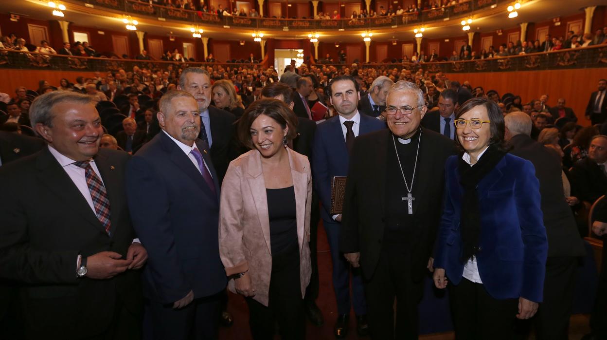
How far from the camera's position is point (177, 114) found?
83.3 inches

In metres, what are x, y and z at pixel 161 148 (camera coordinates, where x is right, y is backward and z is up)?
(-0.88, -2.05, 0.13)

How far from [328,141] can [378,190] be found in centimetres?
80

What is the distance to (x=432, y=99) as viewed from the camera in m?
8.84

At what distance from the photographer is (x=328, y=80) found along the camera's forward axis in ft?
52.2

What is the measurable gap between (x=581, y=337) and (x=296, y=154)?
3016 mm

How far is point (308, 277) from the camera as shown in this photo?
90.9 inches

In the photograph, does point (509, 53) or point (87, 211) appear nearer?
point (87, 211)

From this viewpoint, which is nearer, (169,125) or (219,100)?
(169,125)

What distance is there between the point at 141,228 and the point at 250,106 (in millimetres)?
981

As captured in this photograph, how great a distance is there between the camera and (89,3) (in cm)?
1725

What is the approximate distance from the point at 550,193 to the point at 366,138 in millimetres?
1302

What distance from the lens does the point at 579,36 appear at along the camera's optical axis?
14.0 meters

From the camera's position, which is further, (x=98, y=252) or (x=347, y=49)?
(x=347, y=49)

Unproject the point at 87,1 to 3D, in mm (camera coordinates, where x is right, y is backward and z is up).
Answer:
(-11154, -17109, 8694)

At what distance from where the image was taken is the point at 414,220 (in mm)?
2170

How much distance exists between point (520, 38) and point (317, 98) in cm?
2225

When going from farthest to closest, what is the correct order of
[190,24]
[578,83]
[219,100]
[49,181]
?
[190,24] → [578,83] → [219,100] → [49,181]

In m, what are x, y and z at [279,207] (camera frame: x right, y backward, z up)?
(-0.15, -2.12, -0.24)

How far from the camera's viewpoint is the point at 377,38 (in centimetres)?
3039

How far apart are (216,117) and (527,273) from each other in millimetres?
2810

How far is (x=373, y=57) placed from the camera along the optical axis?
102 ft

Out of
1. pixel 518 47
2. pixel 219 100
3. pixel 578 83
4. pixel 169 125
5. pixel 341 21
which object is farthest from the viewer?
pixel 341 21
